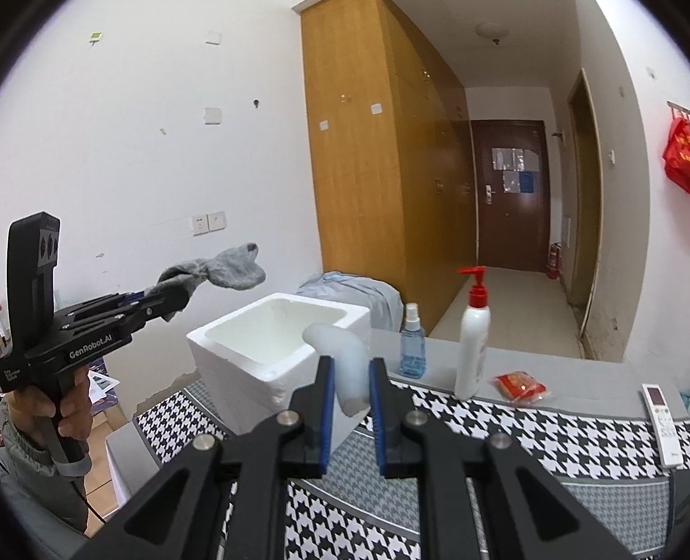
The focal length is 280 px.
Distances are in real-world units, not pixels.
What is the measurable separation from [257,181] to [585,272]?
9.200 feet

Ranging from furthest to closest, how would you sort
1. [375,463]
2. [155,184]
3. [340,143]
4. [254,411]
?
[340,143]
[155,184]
[375,463]
[254,411]

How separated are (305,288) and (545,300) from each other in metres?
2.360

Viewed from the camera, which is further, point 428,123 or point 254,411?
point 428,123

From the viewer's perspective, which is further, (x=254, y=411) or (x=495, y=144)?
(x=495, y=144)

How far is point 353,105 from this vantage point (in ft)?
4.435

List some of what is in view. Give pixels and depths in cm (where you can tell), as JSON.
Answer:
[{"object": "remote control", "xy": [663, 420]}, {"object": "white foam box", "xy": [260, 348], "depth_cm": 40.1}, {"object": "houndstooth cloth", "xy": [509, 429]}, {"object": "blue spray bottle", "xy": [412, 343], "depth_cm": 43.0}, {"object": "white foam roll", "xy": [346, 361], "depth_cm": 12.0}, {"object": "red packet", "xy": [518, 386], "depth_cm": 33.4}]

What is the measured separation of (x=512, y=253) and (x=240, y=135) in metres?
3.471

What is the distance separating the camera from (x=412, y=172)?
1.492 metres

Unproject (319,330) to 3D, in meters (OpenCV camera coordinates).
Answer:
(-0.013, 0.026, 0.139)

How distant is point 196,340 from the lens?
0.969ft

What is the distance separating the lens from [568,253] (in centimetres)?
229.2

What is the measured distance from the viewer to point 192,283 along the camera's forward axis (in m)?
0.199

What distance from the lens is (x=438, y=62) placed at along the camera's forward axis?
6.317 feet

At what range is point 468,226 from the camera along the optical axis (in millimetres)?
2970

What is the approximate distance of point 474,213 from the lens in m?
3.281

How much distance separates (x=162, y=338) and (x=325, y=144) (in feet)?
4.508

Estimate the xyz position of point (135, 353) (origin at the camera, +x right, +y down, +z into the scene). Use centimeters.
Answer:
(-87.6, 29.3, 88.3)
